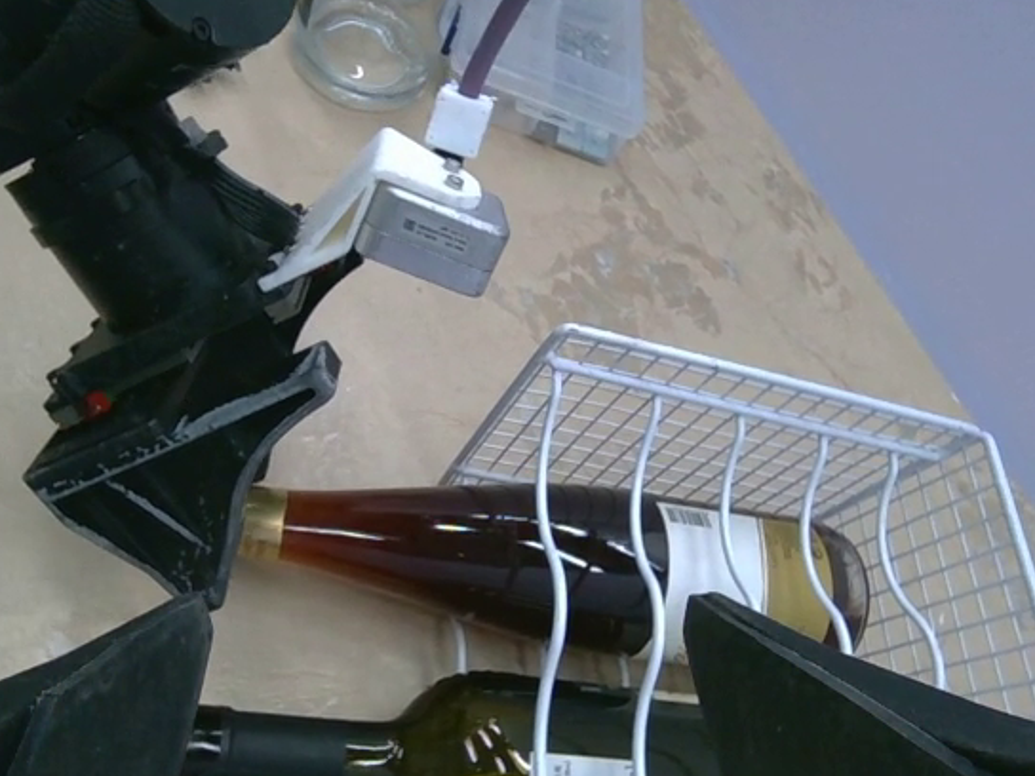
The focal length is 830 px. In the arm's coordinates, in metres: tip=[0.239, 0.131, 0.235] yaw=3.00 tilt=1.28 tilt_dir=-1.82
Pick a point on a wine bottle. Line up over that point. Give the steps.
Wine bottle: at (442, 541)
Going straight down, the gripper lands at: (283, 746)
Gap right in the image ≈ 0.056 m
Gap up in the image ≈ 0.080 m
Image right, in the arm's axes = (cos(yaw), sin(yaw)) = (cos(3.00), sin(3.00)) = (-0.990, 0.141)
Image up, in the arm's axes = (-sin(yaw), cos(yaw)) = (-0.141, -0.990)
Move = gap right * image right + gap up * image up = 0.056 * (-0.990, 0.141) + 0.080 * (-0.141, -0.990) = (-0.067, -0.071) m
New position = tip + move = (0.239, 0.131) + (-0.067, -0.071) = (0.172, 0.060) m
Distance to move = sqrt((-0.067)^2 + (-0.071)^2) = 0.098 m
Already lined up (within 0.02 m)? 0.098 >= 0.02, so no
